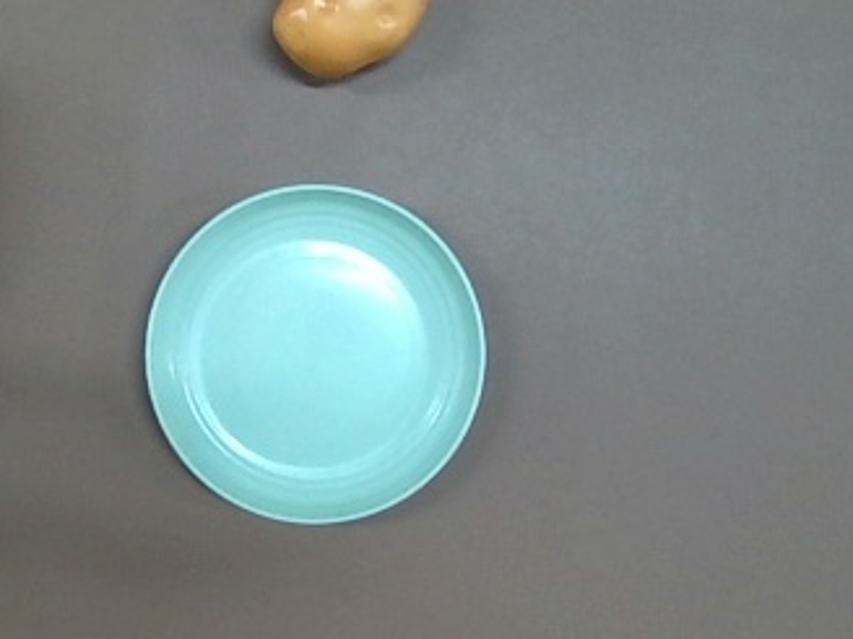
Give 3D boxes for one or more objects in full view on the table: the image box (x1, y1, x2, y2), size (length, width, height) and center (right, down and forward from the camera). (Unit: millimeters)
1. turquoise plate: [146, 184, 486, 525], [193, 191, 20], [-66, 22, 595] mm

